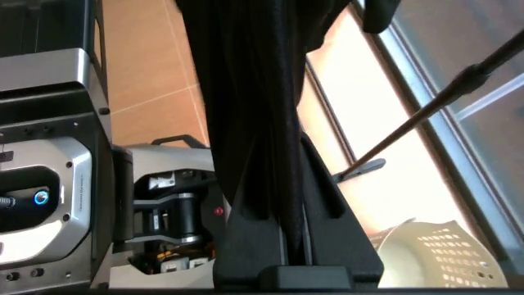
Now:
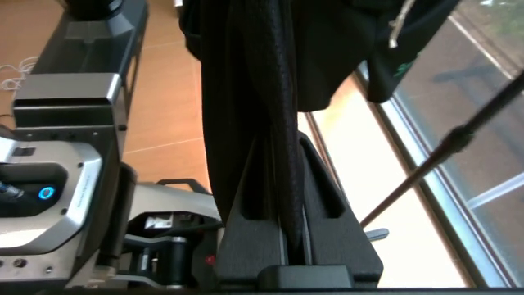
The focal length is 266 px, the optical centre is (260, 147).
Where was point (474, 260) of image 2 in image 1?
[464, 178]
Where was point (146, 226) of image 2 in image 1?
[150, 187]
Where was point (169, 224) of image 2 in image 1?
[173, 183]
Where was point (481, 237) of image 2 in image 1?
[471, 156]
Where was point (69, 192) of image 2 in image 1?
[66, 196]
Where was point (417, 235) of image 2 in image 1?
[412, 161]
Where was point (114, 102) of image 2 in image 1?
[87, 85]
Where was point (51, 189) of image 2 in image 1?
[45, 193]
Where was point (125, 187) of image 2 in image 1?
[122, 168]
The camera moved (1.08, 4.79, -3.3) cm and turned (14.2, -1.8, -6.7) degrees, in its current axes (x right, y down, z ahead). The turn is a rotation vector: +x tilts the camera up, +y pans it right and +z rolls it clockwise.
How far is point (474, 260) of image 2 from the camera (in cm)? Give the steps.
Same point in image 1: (464, 178)
Lens distortion: small
With the camera's turn undone = (464, 178) rotated by (-14.2, 1.8, 6.7) degrees = (484, 277)
Disparity in y = 277 − 260 = 17 px
Pixels from centre = 277 − 147 = 130 px
Depth = (focal length × move down − pixels from centre × move ahead) / disparity = (266 × 4.79 − 130 × (-3.3)) / 17 = (1274.14 − (-429)) / 17 = 1703.14 / 17 = 100.2 cm
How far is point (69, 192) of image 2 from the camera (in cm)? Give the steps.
Same point in image 1: (66, 196)
Lens distortion: small
With the camera's turn undone = (66, 196) rotated by (-14.2, 1.8, 6.7) degrees = (57, 242)
Disparity in y = 242 − 192 = 50 px
Pixels from centre = 242 − 147 = 95 px
Depth = (focal length × move down − pixels from centre × move ahead) / disparity = (266 × 4.79 − 95 × (-3.3)) / 50 = (1274.14 − (-313.5)) / 50 = 1587.64 / 50 = 31.8 cm
